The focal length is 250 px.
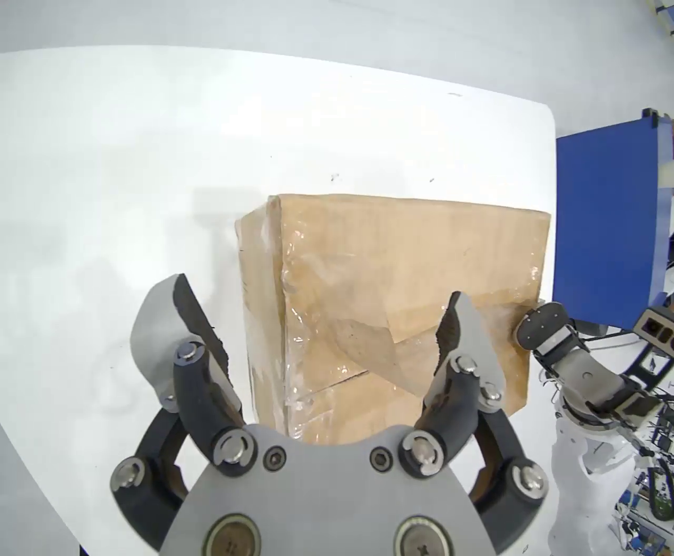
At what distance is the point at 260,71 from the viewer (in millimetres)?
262

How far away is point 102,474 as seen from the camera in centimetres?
23.7

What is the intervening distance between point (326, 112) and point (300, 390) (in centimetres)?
31.3

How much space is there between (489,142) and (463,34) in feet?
4.648

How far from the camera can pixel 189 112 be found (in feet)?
0.782

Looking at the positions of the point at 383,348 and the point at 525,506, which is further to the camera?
the point at 383,348

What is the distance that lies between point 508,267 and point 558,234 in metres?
0.847

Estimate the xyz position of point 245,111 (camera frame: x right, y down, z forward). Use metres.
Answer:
(-0.087, -0.183, 0.261)

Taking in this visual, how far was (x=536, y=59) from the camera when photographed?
5.240 ft

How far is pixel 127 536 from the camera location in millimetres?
249

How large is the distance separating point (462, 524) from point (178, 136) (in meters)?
0.320

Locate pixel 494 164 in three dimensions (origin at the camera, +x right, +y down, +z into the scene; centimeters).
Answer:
(31.6, -22.4, 46.0)

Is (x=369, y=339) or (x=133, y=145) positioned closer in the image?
(x=369, y=339)

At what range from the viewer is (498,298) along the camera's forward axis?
0.789 feet

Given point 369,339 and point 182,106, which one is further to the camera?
point 182,106

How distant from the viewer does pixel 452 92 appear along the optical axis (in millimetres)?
390

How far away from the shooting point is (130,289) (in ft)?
0.773
